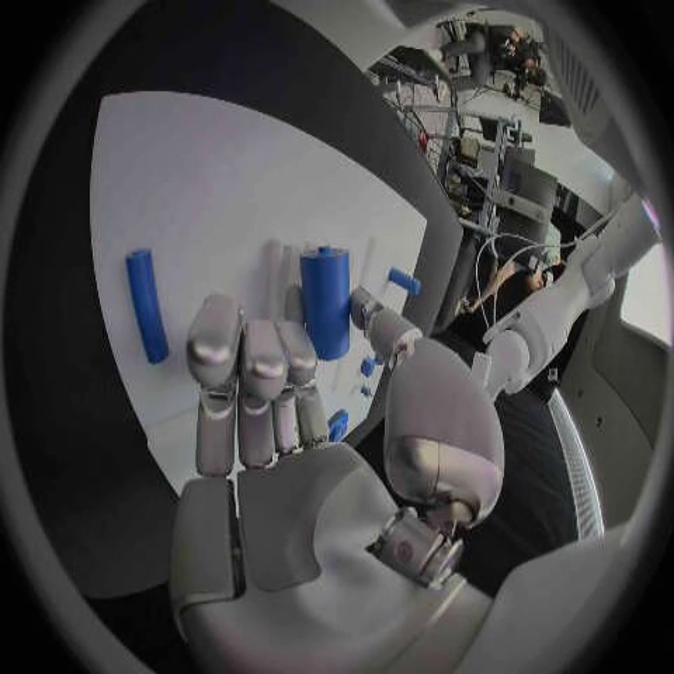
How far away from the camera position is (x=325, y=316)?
0.134 meters

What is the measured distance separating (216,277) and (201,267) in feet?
0.039

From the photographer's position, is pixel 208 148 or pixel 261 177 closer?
pixel 208 148

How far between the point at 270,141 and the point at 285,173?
0.021 metres

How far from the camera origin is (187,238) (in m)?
0.084

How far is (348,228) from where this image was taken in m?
0.171

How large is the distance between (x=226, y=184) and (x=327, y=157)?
0.081 meters

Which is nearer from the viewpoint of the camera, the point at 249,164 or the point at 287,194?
the point at 249,164

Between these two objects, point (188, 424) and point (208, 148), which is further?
point (188, 424)

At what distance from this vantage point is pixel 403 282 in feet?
0.772

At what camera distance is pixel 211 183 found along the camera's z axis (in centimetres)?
8.1

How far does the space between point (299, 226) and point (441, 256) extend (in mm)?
446

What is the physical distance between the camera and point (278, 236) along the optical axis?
127mm

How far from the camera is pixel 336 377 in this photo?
267 mm

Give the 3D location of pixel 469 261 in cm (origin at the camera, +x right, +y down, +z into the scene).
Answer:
(111.7, -49.1, 125.2)

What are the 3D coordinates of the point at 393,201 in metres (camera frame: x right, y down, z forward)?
(0.076, -0.134, 0.204)

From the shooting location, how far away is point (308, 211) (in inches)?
5.30
